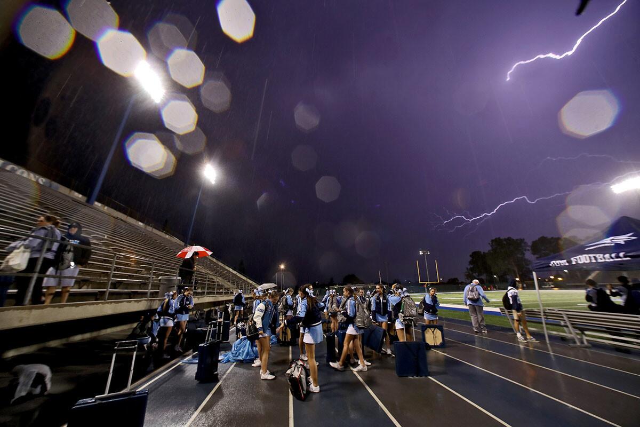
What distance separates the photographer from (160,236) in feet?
91.7

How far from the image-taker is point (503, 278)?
73.8 meters

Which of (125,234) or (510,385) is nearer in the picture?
(510,385)

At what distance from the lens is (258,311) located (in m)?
5.78

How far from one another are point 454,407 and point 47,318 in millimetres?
8208

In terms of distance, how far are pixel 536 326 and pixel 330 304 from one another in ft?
32.6

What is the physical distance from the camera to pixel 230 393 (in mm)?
5203

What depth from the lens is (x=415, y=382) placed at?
5496 millimetres

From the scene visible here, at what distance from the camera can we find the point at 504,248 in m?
76.0

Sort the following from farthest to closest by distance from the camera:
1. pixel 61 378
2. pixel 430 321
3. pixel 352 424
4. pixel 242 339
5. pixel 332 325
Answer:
pixel 332 325 → pixel 430 321 → pixel 242 339 → pixel 61 378 → pixel 352 424

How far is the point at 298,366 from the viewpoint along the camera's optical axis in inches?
198

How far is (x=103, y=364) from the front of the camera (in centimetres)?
684

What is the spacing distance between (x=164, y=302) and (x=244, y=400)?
4665 mm

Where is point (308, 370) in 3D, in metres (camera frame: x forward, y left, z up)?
(6.11, 0.29, -3.93)

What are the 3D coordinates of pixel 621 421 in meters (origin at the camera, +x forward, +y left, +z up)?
(3.77, -4.66, -3.22)

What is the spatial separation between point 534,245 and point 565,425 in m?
98.8

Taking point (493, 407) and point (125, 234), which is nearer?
point (493, 407)

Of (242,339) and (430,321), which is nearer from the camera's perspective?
(242,339)

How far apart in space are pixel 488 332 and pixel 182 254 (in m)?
15.1

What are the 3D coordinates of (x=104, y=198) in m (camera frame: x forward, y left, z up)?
(24.50, 21.70, 1.53)

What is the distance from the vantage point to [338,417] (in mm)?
4047

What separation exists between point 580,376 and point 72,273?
1250 cm

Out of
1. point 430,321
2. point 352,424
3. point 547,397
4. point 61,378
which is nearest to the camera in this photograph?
point 352,424
